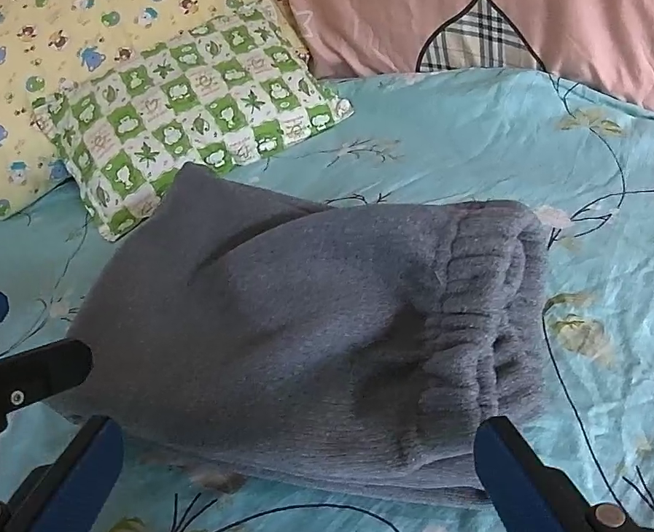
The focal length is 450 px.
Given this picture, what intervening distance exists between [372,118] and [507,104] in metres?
0.17

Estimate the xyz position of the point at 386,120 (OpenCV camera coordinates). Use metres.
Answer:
(0.071, -0.173, 0.513)

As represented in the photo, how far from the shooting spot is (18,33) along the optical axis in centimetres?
44.5

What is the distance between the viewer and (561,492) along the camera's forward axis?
0.229 ft

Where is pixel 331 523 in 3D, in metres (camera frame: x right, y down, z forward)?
(0.003, 0.110, 0.170)

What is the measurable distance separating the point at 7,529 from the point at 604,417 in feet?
0.74

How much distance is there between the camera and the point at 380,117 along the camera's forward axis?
1.719 feet

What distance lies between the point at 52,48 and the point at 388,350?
1.920 ft

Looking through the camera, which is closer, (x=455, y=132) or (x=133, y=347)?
(x=133, y=347)

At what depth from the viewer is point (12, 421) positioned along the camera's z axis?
0.24 meters

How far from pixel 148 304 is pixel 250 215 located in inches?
3.04

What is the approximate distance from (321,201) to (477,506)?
0.30 metres

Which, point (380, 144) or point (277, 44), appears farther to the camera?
point (277, 44)

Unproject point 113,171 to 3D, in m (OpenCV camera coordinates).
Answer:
(-0.235, -0.107, 0.451)

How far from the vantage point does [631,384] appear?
187 mm

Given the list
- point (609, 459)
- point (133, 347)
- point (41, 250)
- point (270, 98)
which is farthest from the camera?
point (270, 98)

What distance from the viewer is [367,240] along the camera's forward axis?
0.19 metres

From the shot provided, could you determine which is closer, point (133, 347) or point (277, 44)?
point (133, 347)

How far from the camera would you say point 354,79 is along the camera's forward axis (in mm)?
585

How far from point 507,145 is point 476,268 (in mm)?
305

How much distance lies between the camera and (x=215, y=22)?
0.54 meters

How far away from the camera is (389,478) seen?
6.01 inches

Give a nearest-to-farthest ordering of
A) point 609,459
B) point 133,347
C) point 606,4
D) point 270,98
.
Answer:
point 609,459 < point 133,347 < point 606,4 < point 270,98
